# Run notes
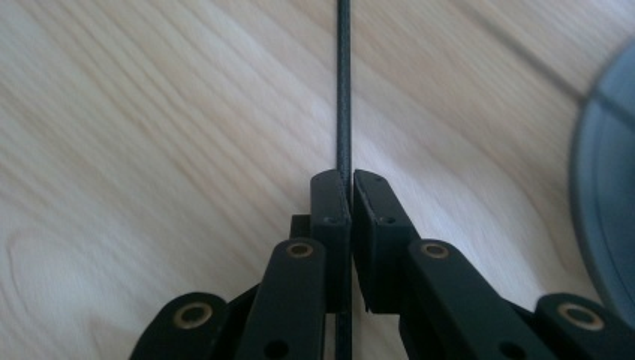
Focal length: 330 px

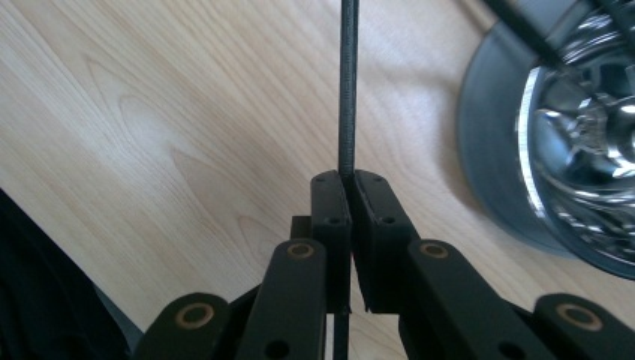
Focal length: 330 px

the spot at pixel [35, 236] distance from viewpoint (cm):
21.1
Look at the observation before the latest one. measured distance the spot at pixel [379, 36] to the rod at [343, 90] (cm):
2.6
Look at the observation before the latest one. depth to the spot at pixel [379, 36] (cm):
12.4
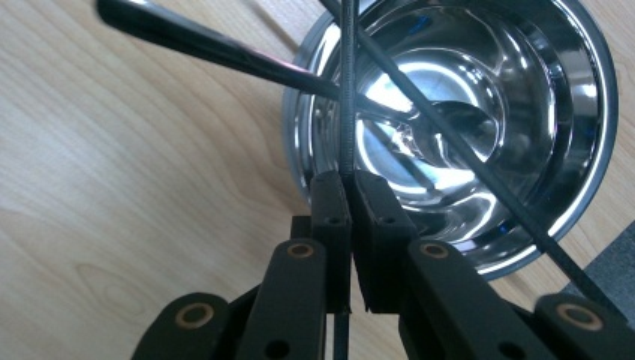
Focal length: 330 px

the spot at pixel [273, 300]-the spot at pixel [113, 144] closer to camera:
spot at pixel [273, 300]
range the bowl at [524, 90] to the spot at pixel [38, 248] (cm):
27.1
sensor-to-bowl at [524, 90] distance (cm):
15.6
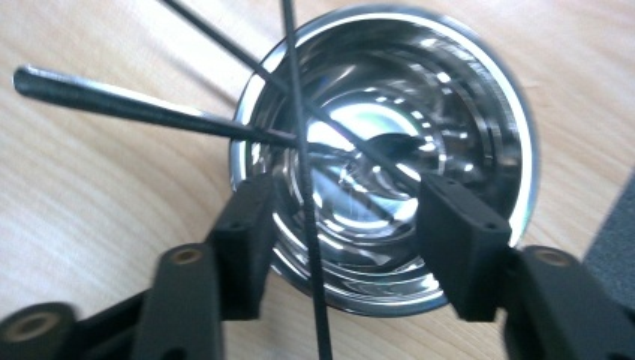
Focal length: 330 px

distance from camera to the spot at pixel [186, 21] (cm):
18.8
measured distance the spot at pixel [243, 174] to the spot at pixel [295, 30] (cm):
6.7
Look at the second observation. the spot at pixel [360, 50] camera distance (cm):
17.9
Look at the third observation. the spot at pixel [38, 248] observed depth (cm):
18.1
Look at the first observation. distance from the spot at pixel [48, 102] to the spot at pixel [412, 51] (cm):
13.8
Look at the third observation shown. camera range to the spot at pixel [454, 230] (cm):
16.9
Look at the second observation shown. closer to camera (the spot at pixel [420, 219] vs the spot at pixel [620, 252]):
spot at pixel [620, 252]
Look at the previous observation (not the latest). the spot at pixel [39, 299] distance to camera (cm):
18.6
